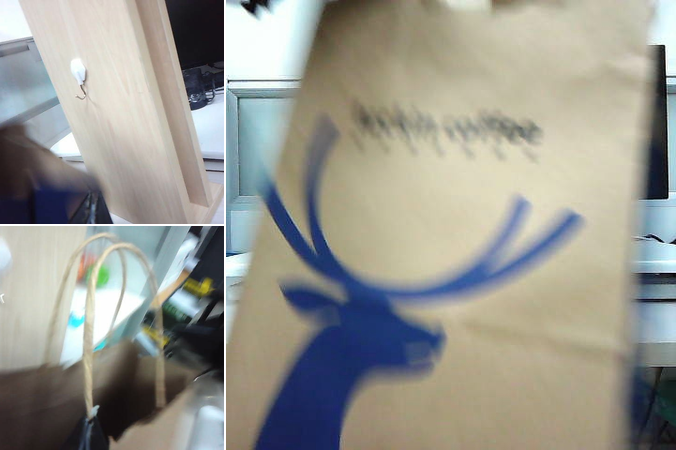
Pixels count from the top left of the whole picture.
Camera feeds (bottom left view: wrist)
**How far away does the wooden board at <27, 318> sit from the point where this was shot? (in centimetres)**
About 25.2 cm.

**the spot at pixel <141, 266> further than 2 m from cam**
no

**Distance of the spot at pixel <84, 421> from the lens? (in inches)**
About 3.5 in.

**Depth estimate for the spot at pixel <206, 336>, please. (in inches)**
Roughly 11.5 in.

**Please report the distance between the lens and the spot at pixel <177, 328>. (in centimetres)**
Close to 30.4 cm.

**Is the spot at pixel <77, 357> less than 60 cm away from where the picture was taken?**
yes

